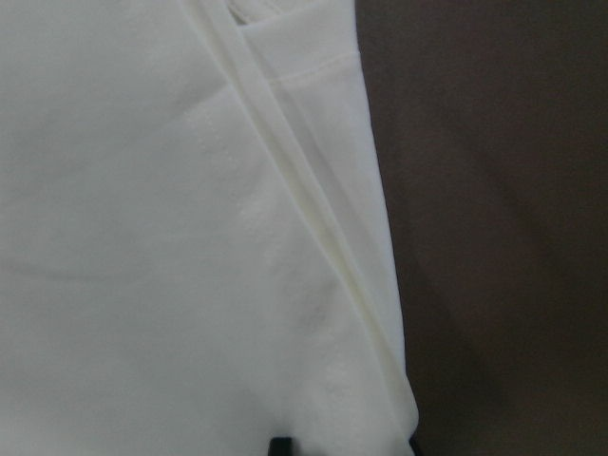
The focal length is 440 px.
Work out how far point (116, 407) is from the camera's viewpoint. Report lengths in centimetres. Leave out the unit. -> 14.6
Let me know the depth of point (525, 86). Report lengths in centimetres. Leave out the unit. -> 14.9
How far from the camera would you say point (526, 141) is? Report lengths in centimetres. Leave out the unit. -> 14.9
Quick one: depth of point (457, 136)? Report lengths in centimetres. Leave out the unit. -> 14.9
